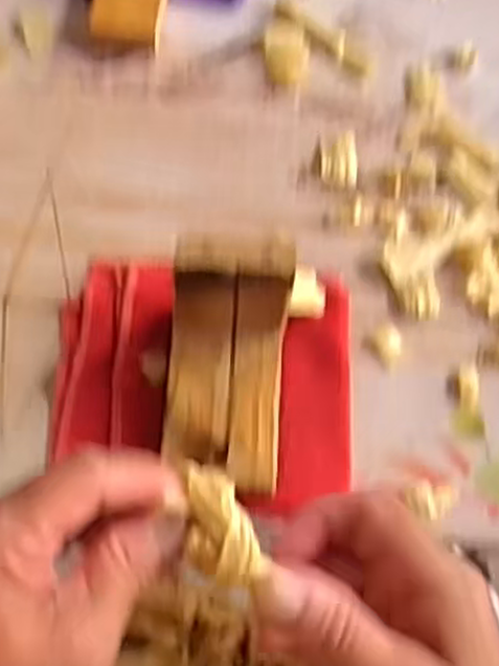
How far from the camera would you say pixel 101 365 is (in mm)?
465

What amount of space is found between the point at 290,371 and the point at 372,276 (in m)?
0.086

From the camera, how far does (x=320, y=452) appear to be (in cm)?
45.0

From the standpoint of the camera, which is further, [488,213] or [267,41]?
[267,41]

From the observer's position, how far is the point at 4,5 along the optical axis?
24.40 inches

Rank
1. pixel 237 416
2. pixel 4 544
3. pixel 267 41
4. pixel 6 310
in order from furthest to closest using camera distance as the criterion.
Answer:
1. pixel 267 41
2. pixel 6 310
3. pixel 237 416
4. pixel 4 544

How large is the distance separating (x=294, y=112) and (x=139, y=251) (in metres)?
0.153

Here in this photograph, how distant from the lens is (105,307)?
0.486 meters

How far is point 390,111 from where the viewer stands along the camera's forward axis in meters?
0.588

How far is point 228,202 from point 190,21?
6.40 inches

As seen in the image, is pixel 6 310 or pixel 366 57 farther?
pixel 366 57

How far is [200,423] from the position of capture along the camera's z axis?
0.434 metres

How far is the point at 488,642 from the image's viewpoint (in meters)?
0.254

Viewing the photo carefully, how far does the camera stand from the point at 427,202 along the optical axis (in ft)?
1.789

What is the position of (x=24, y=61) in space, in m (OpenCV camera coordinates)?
(-0.158, -0.188, 0.597)

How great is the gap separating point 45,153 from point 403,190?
9.16 inches

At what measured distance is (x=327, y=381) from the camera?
473 millimetres

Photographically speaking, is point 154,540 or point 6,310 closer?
point 154,540

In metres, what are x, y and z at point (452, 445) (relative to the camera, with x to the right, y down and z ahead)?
(0.111, 0.062, 0.462)

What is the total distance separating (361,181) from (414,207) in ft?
0.127

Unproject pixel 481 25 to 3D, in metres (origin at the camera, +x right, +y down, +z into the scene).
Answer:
(0.166, -0.219, 0.638)

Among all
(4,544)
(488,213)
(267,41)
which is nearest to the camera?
(4,544)

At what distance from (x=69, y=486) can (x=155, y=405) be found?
0.670 feet
